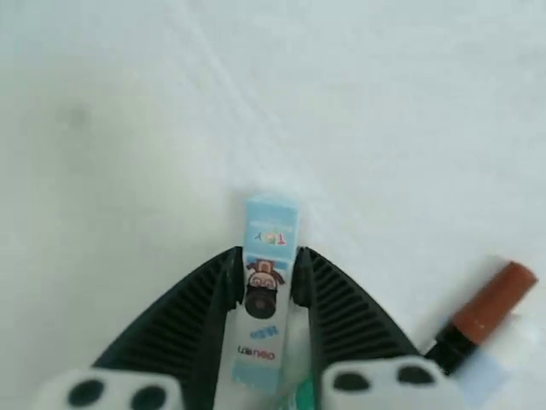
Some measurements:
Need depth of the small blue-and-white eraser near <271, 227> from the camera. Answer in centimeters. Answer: 12.4 cm
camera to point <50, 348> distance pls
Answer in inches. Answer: 6.7 in
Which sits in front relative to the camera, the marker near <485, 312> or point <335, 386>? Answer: point <335, 386>
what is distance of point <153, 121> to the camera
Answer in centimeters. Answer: 14.4 cm
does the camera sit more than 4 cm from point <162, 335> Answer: yes
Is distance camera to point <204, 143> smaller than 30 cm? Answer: yes
